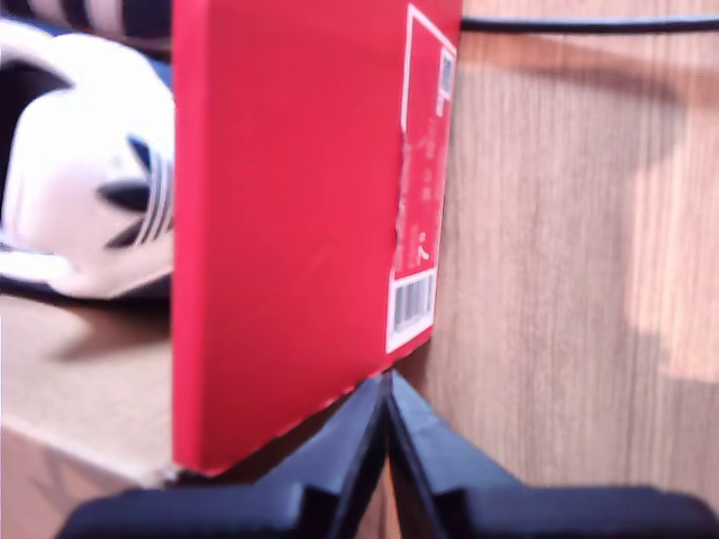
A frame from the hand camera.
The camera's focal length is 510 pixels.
Q: distance the surface at (670, 161) and the surface at (94, 85)
[A] 26.2cm [B] 9.3cm [C] 5.6cm [D] 15.6cm
A: [D] 15.6cm
Q: Find how much deeper the surface at (94, 85) is than the surface at (366, 460) in this image.
[A] 2.1cm [B] 3.4cm
A: [B] 3.4cm
Q: Quick sanity check: the surface at (444, 58) more than 6cm out from the camera?
[A] Yes [B] No
A: [A] Yes
Q: Could you tell me how far apart the surface at (162, 154) and the surface at (406, 414) really are?
[A] 8.7cm [B] 19.6cm [C] 5.8cm [D] 13.1cm
A: [A] 8.7cm
